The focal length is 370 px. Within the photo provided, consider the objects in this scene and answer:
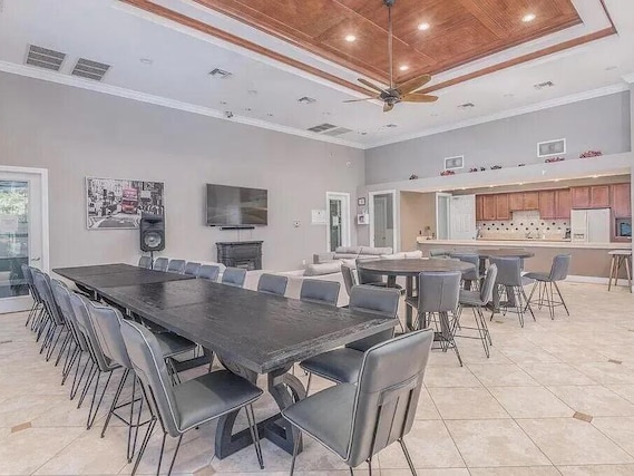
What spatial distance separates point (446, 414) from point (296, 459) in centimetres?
109

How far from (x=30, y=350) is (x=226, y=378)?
10.6 ft

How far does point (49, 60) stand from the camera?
5.40 metres

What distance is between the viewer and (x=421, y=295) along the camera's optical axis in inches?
134

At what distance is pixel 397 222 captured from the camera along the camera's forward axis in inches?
383

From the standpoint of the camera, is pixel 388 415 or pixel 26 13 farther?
pixel 26 13

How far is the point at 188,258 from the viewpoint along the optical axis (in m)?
7.40

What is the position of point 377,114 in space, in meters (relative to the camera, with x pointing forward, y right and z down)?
(7.86, 1.29, -2.63)

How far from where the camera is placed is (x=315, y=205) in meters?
9.64

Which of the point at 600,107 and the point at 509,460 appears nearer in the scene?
the point at 509,460

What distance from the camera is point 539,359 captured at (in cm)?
344

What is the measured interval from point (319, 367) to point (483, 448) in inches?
40.8

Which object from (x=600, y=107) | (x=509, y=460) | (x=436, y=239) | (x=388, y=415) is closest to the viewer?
(x=388, y=415)

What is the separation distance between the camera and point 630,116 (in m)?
6.32

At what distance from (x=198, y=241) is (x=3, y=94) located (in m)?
3.66

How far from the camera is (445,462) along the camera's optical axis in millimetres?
1979

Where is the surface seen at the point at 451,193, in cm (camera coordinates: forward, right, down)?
(1112, 409, -135)

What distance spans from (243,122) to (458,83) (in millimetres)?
4458

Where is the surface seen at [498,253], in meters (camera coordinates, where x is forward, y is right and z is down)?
(5.50, 2.73, 0.23)

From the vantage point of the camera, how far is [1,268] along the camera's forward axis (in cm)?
577

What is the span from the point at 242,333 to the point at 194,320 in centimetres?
44

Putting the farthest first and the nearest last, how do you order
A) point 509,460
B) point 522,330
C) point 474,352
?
point 522,330 → point 474,352 → point 509,460

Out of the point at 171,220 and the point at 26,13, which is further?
the point at 171,220
